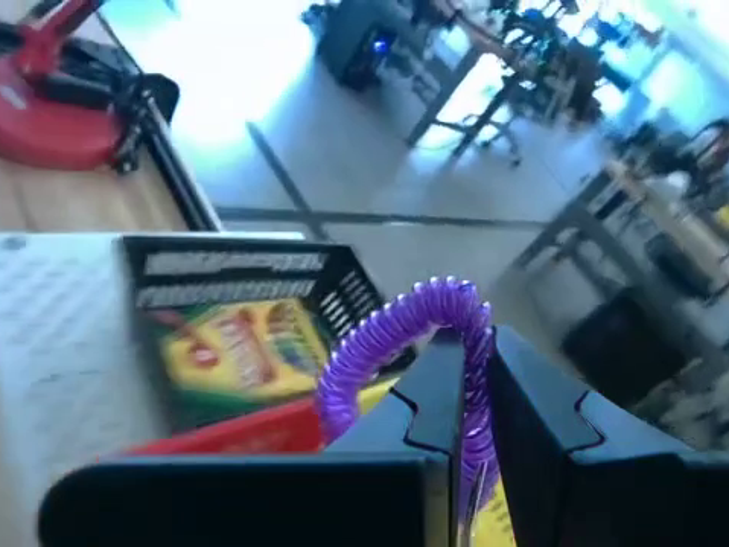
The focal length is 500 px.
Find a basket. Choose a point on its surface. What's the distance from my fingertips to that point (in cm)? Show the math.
Where the fingertips would meet: at (485, 357), depth ≈ 10.9 cm
Basket: at (221, 287), depth ≈ 29.2 cm
Ahead = object depth - fingertip depth = 29.2 - 10.9 = 18.3 cm
Right of the fingertips ≈ -13.8 cm
Down from the fingertips ≈ -1.0 cm
Distance = sqrt(ahead^2 + right^2 + down^2) = sqrt(18.3^2 + (-13.8)^2 + (-1.0)^2) = 22.9 cm
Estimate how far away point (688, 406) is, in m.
2.468
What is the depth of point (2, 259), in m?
0.255
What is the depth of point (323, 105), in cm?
290.9
